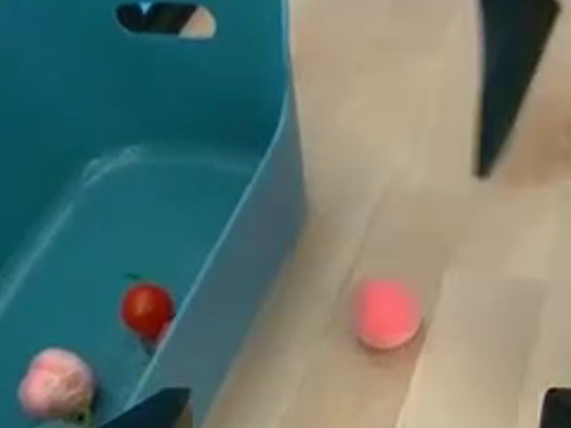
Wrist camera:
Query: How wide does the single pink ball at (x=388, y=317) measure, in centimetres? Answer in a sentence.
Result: The physical width of the single pink ball at (x=388, y=317) comes out to 3.1 centimetres.
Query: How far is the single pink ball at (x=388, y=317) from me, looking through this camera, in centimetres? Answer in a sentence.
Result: The z-distance from the camera to the single pink ball at (x=388, y=317) is 34.1 centimetres.
